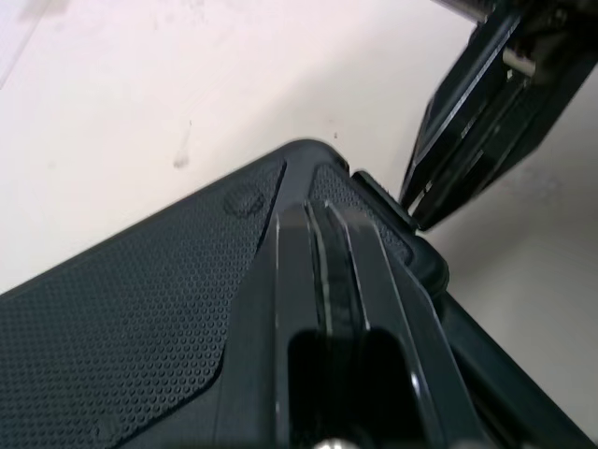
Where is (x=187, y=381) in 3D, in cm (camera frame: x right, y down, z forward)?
(-2.5, 3.6, 8.2)

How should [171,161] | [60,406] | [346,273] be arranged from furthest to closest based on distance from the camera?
1. [171,161]
2. [60,406]
3. [346,273]

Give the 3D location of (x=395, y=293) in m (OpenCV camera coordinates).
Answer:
(0.016, 0.012, 0.062)

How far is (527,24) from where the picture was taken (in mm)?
106

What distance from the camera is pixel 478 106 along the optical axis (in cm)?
10.8

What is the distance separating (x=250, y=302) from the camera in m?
0.062

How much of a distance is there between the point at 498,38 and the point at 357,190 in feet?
0.207

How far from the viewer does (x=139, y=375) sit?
0.280 feet

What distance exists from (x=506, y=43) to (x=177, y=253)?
11.5 cm

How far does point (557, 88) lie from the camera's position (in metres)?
0.104

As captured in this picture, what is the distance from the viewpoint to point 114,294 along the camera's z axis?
101mm

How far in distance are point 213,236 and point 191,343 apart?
32 millimetres

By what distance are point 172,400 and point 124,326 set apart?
0.026 meters

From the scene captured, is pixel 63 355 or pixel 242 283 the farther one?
pixel 63 355

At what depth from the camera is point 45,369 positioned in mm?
92

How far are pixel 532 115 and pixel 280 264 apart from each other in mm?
89

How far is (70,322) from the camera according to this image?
99mm

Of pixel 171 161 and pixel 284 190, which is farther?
pixel 171 161

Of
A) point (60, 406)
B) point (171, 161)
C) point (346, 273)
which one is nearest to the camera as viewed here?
point (346, 273)

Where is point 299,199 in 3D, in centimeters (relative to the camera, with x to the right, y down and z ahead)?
(0.0, -0.6, 10.1)

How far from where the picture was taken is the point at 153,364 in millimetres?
87

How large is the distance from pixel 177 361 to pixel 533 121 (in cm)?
11.5

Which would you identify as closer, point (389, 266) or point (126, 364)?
point (389, 266)
